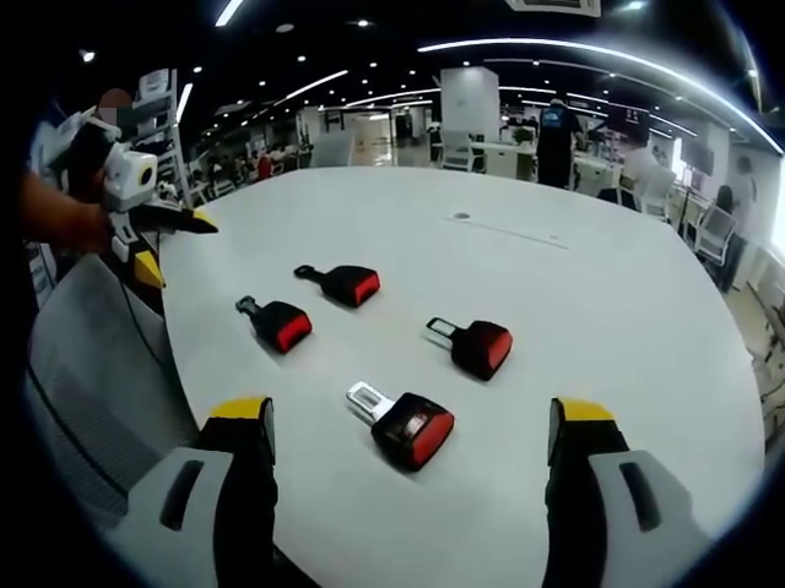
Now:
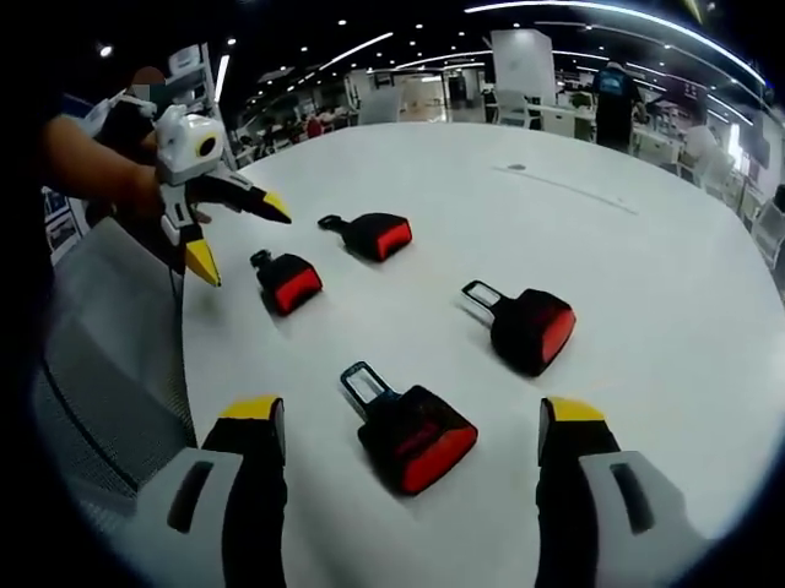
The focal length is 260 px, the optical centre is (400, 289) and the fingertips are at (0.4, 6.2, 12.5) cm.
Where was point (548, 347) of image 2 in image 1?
[494, 359]
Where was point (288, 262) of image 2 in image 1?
[280, 309]
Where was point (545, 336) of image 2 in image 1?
[490, 352]
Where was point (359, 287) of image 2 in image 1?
[342, 328]
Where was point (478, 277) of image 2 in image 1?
[437, 315]
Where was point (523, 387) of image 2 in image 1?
[479, 389]
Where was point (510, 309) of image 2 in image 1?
[463, 336]
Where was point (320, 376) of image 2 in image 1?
[326, 398]
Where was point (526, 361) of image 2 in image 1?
[479, 371]
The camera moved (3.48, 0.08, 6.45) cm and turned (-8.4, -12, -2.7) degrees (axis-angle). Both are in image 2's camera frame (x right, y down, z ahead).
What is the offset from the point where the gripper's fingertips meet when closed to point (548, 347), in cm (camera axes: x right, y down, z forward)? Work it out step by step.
In image 1: (494, 359)
Lens distortion: significant, but it mostly cancels in the depth
With the camera's turn undone = (494, 359) rotated by (8.4, 12, 2.7) degrees = (555, 330)
Shift in y = 330 − 347 = -17 px
Pixels from centre = 330 − 289 = 41 px
Depth = (focal length × move down − pixels from centre × move ahead) ÷ shift = (260 × 0.08 − 41 × 6.45) ÷ (-17) = (20.8 − 264.45) ÷ (-17) = -243.65 ÷ (-17) = 14.3 cm
Right of the camera ≈ 9.4 cm
Down from the camera ≈ 3.6 cm
Offset = (right, down, depth) − fingertips = (9.4, 3.6, 14.3) − (0.4, 6.2, 12.5) = (9.0, -2.6, 1.8) cm
If I closed now, would that point be between the fingertips? no
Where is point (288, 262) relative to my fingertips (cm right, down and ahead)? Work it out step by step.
In image 1: (280, 309)
Lens distortion: small
With the camera's turn undone = (280, 309) rotated by (8.4, 12, 2.7) degrees = (341, 267)
Shift in x = 341 − 288 = 53 px
Pixels from centre = 341 − 400 = -59 px
Depth = (focal length × move right − pixels from centre × move ahead) ÷ shift = (260 × 3.48 − (-59) × 6.45) ÷ 53 = (904.8 − (-380.55)) ÷ 53 = 1285.35 ÷ 53 = 24.3 cm
Right of the camera ≈ -11.2 cm
Down from the camera ≈ -2.7 cm
Offset = (right, down, depth) − fingertips = (-11.2, -2.7, 24.3) − (0.4, 6.2, 12.5) = (-11.6, -8.9, 11.8) cm
If I closed now, would that point be between the fingertips? no
